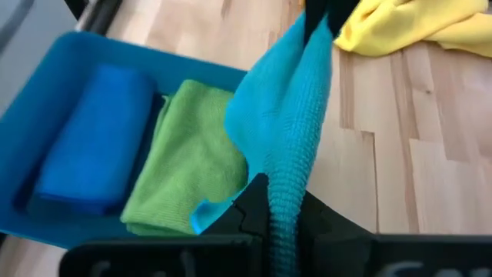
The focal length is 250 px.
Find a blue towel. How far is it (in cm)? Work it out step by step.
Location: (86, 168)
Edges: (74, 207), (118, 68)
Span in pixels = sqrt((118 - 74)^2 + (207 - 68)^2) = 146 px
Actual span: about 14.5 cm
Depth = focal length * actual span / span in pixels = 250 * 14.5 / 146 = 24.8 cm
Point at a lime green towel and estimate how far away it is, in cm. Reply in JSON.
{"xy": [195, 168], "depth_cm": 24.2}
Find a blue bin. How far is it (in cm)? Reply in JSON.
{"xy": [38, 219], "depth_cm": 21.9}
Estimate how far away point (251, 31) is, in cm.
35.1
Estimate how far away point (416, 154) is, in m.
0.294
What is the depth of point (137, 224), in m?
0.217
